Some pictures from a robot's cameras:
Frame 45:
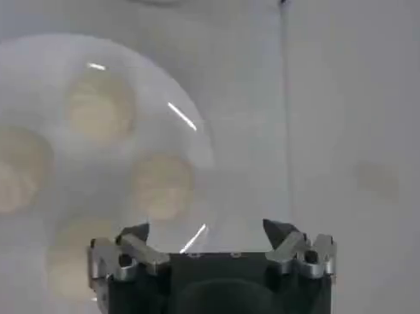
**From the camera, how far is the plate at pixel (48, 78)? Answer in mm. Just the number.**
293

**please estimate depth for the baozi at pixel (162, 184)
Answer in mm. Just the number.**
358

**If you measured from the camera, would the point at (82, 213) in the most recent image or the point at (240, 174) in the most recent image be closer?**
point at (82, 213) in the most recent image

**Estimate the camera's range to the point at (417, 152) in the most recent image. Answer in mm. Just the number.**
362

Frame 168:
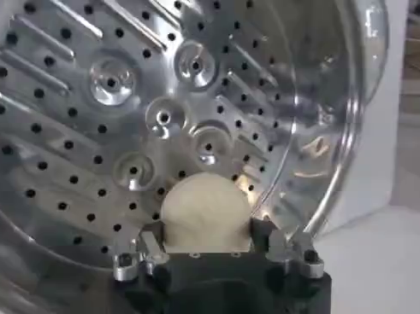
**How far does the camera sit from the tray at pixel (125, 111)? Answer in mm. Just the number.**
216

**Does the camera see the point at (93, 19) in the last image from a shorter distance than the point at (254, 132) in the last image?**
yes

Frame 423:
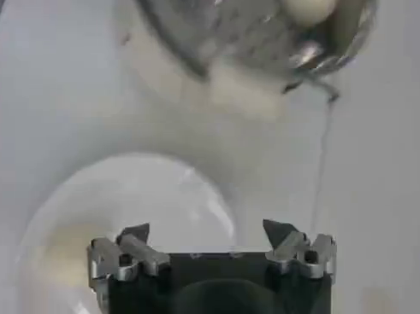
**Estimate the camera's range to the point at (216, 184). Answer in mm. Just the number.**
479

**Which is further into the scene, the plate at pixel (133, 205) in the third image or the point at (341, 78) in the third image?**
point at (341, 78) in the third image

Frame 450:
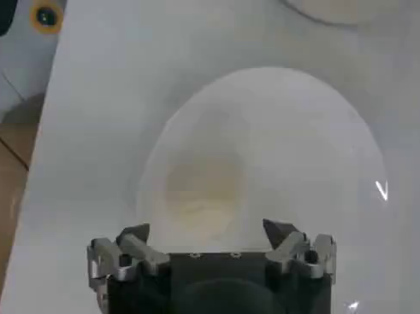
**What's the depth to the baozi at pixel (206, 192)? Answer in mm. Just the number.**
299

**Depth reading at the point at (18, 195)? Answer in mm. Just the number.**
779

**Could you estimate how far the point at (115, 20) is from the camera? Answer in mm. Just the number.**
283

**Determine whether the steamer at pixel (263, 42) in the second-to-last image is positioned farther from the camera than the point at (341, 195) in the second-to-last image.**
no

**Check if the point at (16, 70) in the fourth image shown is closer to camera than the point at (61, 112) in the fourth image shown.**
no

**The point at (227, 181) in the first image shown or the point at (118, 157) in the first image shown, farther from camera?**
point at (227, 181) in the first image shown

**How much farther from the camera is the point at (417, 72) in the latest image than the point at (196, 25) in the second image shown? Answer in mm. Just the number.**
197

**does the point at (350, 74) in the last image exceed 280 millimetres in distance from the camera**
yes

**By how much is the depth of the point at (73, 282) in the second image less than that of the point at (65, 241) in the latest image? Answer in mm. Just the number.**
53

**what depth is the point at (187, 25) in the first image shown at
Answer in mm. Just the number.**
428

